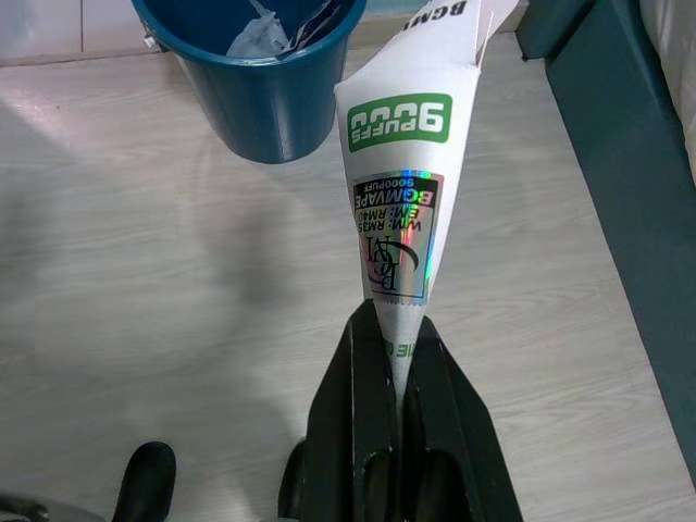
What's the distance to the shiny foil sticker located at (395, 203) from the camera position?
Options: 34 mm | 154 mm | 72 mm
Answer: 72 mm
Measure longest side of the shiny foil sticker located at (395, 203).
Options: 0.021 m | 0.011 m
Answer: 0.021 m
